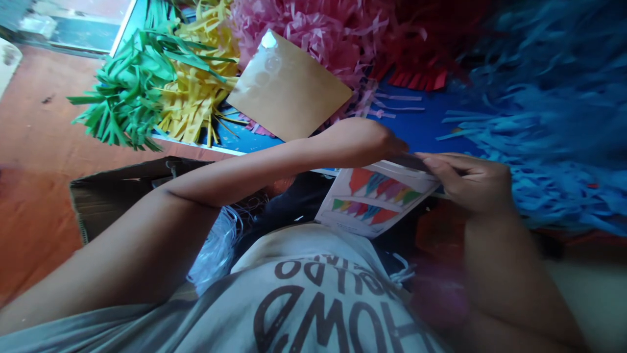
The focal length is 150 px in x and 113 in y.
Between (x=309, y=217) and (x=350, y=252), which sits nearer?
(x=350, y=252)

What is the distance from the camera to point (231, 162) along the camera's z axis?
19.6 centimetres

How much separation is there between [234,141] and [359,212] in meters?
0.31

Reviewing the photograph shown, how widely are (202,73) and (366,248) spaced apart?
57.5 cm

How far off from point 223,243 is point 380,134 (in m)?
0.51

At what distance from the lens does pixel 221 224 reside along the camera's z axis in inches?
16.53

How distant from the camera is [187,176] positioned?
20.2 centimetres

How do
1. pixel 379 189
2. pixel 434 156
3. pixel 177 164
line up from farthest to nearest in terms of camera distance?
1. pixel 177 164
2. pixel 379 189
3. pixel 434 156

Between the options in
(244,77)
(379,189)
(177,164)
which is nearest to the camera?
(379,189)

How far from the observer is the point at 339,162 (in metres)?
0.18

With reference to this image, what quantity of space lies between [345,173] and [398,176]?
78mm

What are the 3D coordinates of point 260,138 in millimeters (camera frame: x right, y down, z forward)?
(-115, -102, 309)

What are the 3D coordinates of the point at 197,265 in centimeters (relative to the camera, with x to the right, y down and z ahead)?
(-29.7, 29.2, 38.2)

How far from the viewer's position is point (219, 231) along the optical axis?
16.46 inches

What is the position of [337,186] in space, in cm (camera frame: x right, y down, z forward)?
(3.6, 2.4, 27.8)

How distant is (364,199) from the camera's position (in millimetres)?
271

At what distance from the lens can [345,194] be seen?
0.922 ft

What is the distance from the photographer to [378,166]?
0.739 feet

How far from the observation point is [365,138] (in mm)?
162

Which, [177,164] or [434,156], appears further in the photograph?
[177,164]

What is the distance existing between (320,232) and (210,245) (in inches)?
11.91

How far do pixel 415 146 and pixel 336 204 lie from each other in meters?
0.20

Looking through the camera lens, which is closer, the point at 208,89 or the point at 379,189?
the point at 379,189
